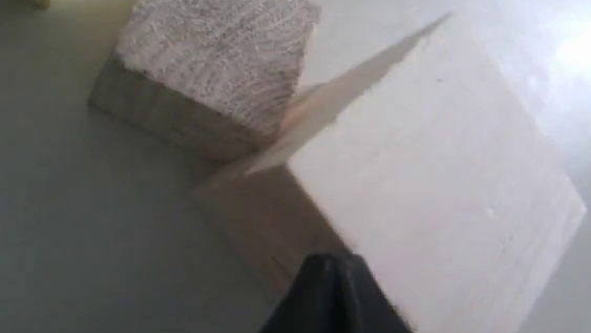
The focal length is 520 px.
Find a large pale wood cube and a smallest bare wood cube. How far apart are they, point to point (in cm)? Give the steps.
Large pale wood cube: pixel (416, 168), depth ≈ 13.5 cm
Smallest bare wood cube: pixel (202, 71), depth ≈ 13.8 cm
Gap in the image plane ≈ 6.2 cm
Depth gap = 13.8 - 13.5 = 0.3 cm
Straight-line distance = √(gap in the image plane² + depth gap²) = √(6.2² + 0.3²) = 6.2 cm
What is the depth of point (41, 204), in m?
0.158
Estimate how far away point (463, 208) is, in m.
0.142
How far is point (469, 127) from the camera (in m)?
0.147
